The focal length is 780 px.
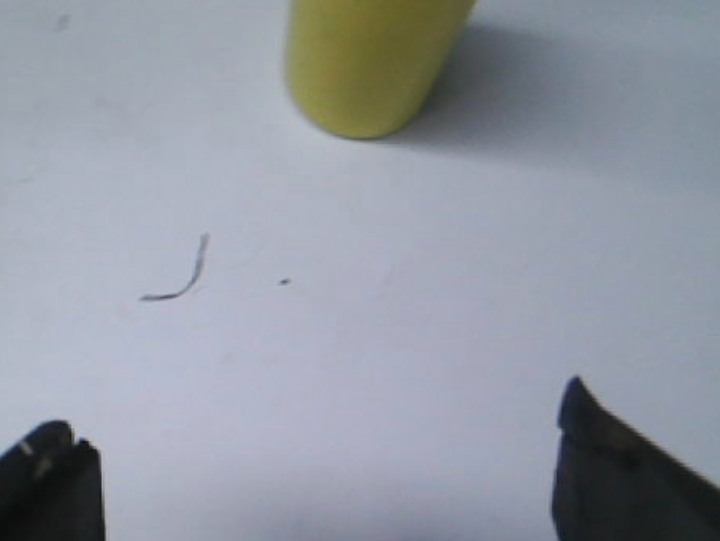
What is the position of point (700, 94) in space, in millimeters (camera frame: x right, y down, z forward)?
(152, -79, 364)

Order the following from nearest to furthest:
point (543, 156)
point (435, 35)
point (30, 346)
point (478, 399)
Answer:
point (435, 35) → point (30, 346) → point (478, 399) → point (543, 156)

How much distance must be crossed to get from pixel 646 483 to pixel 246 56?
0.28m

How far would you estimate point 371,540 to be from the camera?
29.3 centimetres

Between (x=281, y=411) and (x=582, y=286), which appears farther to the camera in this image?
(x=582, y=286)

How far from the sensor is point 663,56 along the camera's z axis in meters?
0.37

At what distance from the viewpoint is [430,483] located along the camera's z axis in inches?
11.85

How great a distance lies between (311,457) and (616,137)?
192mm

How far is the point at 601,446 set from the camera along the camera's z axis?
0.329 ft

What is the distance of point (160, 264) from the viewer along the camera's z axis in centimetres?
30.4

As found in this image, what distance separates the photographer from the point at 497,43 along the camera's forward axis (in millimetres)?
354

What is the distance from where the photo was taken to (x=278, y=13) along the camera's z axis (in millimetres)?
340

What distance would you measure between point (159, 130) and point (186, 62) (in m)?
0.03

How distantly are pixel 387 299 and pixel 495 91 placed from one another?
10.7 centimetres

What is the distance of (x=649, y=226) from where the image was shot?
343 millimetres

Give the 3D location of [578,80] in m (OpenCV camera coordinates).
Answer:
(0.097, -0.085, 0.356)

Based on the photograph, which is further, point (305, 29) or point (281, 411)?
point (281, 411)

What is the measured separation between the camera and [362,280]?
0.32 metres

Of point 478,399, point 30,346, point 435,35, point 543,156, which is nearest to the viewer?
point 435,35

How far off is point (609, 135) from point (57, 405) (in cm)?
25.5

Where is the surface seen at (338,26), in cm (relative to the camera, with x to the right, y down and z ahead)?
(-0.7, -7.9, 25.2)

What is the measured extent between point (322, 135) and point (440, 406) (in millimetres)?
122

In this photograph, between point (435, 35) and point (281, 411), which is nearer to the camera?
point (435, 35)
